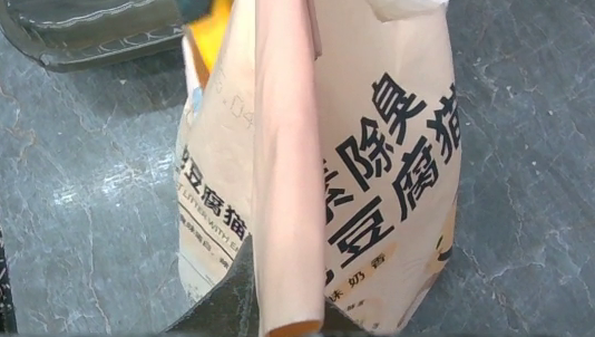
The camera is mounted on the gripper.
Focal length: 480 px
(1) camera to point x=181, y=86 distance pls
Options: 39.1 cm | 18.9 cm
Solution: 39.1 cm
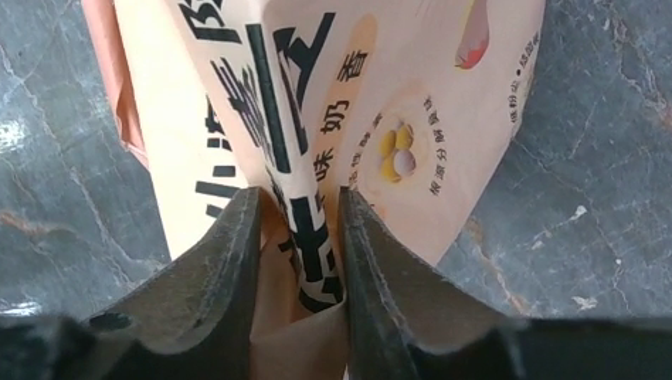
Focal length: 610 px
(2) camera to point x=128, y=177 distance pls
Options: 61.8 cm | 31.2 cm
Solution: 31.2 cm
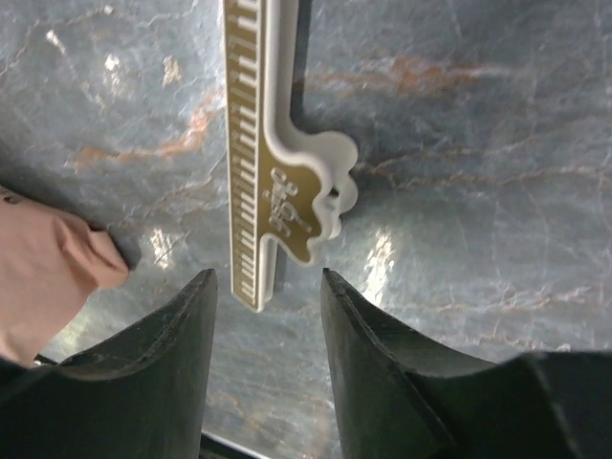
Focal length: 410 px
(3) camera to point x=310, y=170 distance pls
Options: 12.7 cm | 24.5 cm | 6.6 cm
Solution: 12.7 cm
